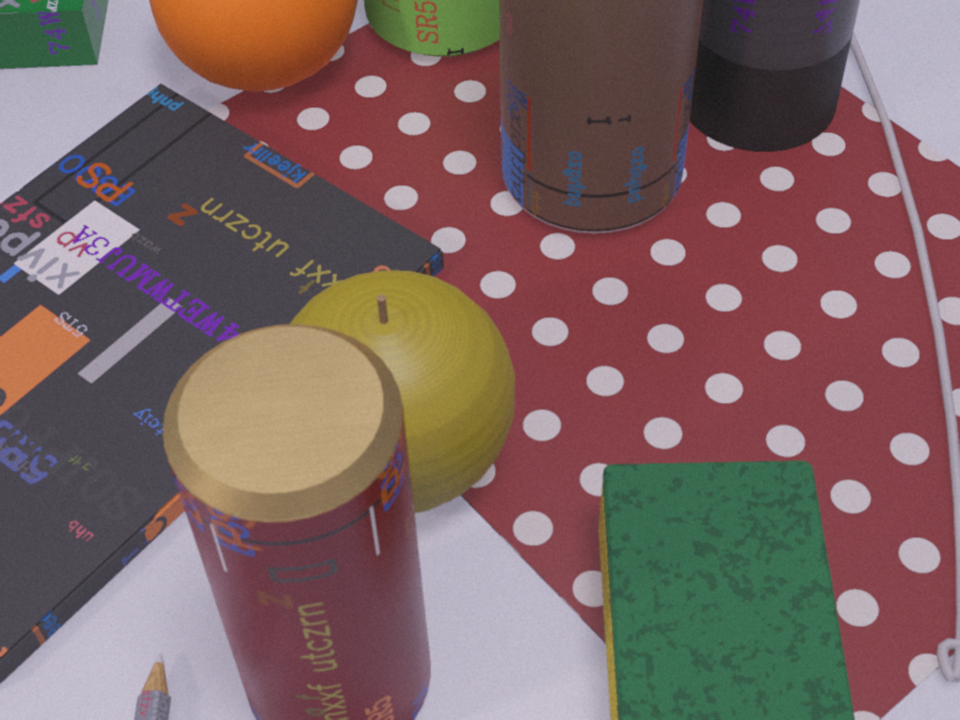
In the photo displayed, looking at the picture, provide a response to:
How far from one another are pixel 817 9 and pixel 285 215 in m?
0.20

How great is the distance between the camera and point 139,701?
428 millimetres

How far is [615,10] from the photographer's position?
457 millimetres

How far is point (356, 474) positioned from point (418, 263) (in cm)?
20.6

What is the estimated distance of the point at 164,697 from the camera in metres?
0.43

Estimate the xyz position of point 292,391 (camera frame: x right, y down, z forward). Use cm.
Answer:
(-4.1, 0.7, 33.5)

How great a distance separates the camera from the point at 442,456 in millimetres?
429

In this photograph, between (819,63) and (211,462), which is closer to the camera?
(211,462)

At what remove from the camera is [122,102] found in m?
0.59

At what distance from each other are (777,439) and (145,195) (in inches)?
9.38

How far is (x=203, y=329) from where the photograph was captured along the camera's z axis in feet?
1.66

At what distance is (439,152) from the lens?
1.863 ft

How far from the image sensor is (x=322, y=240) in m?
0.53

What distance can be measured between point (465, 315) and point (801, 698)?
14.1cm

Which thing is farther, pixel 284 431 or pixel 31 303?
pixel 31 303

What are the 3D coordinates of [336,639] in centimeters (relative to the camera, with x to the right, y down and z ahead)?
(-3.4, 6.7, 36.5)

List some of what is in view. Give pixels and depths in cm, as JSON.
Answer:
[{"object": "can", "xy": [305, 521], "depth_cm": 32.2}]

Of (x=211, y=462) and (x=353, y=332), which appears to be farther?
(x=353, y=332)
